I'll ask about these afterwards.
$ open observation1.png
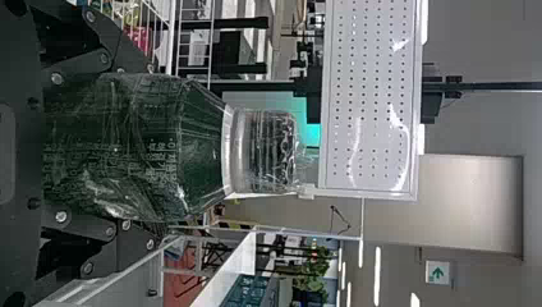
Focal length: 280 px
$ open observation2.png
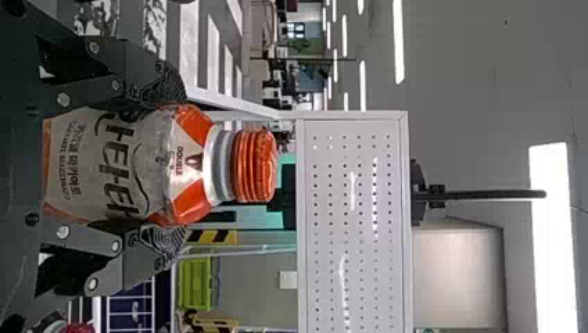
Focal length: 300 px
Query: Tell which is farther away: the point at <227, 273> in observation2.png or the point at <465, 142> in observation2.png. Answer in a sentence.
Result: Of the point at <227, 273> in observation2.png and the point at <465, 142> in observation2.png, the more distant from the viewpoint is the point at <465, 142> in observation2.png.
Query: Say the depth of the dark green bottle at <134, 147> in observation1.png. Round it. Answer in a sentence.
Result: The z-distance from the camera to the dark green bottle at <134, 147> in observation1.png is 4 inches.
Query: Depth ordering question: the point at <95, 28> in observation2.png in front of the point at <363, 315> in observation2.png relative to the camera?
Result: no
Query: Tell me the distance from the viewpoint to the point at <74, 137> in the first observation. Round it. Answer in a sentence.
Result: The estimated depth of the point at <74, 137> in the first observation from the camera is 4 inches.
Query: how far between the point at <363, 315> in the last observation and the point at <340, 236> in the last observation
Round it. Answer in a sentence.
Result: The distance separating the point at <363, 315> in the last observation and the point at <340, 236> in the last observation is roughly 5 inches.
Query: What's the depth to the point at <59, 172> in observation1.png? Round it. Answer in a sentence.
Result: From the lens, the point at <59, 172> in observation1.png is about 4 inches away.
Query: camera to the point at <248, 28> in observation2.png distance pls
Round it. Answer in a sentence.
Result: The distance from the camera to the point at <248, 28> in observation2.png comes out to 268 inches.
